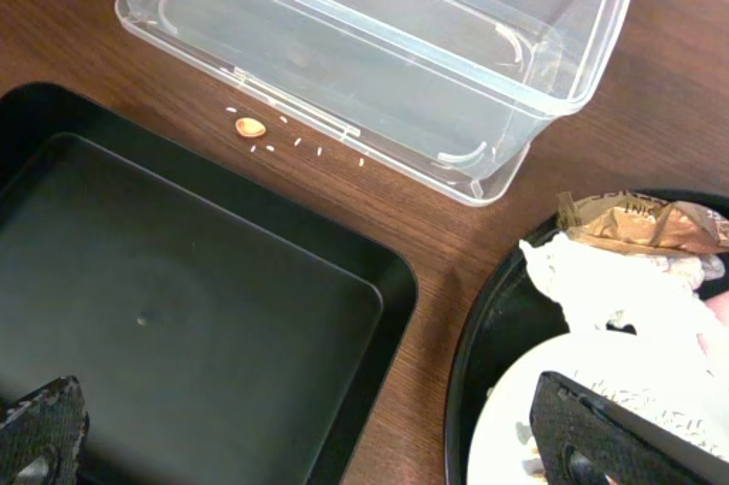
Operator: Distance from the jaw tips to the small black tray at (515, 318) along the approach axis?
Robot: about 16.8 centimeters
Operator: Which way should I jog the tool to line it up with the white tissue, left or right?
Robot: right
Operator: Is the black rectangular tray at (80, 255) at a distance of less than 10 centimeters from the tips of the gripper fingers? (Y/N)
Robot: N
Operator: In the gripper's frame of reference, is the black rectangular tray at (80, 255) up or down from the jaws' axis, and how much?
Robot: 6.2 centimeters down
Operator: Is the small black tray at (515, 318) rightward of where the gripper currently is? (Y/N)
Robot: Y
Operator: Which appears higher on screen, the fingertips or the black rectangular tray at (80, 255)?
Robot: the black rectangular tray at (80, 255)
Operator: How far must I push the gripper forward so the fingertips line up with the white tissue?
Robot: about 16.1 centimeters
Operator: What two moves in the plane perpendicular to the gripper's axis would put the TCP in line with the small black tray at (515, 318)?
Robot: 12.8 centimeters right / 10.2 centimeters down
